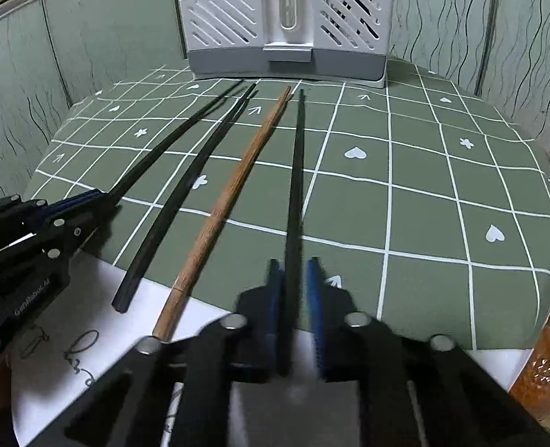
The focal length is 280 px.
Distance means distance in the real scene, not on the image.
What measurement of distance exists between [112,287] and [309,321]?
0.344ft

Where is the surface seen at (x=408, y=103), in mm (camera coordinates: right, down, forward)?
(135, -120, 238)

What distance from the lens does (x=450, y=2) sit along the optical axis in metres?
0.329

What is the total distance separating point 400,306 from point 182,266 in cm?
10.7

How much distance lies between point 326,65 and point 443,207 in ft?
0.665

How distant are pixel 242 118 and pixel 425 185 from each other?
0.518ft

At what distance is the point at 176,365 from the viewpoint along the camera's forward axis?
0.069 meters

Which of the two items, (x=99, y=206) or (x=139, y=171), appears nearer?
(x=99, y=206)

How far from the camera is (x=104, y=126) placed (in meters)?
0.258

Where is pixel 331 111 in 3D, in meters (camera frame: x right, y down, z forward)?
(0.048, -0.097, 0.224)

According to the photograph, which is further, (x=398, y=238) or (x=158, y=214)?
(x=158, y=214)

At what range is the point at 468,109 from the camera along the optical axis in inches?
9.23

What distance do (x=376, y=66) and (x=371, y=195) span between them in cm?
18.1

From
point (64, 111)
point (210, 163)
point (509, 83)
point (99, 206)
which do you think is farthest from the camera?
point (64, 111)

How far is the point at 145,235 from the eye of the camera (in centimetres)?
15.3

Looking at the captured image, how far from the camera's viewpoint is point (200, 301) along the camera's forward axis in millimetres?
124

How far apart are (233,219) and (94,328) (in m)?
0.100

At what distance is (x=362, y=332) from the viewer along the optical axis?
2.92 inches

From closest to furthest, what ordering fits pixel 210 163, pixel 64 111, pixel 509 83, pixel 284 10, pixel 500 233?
pixel 500 233
pixel 210 163
pixel 284 10
pixel 509 83
pixel 64 111

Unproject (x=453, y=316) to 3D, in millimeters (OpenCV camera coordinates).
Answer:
(82, 45, 104)

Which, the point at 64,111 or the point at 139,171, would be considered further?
the point at 64,111

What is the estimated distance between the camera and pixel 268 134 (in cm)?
20.5

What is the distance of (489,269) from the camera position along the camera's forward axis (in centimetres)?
11.6
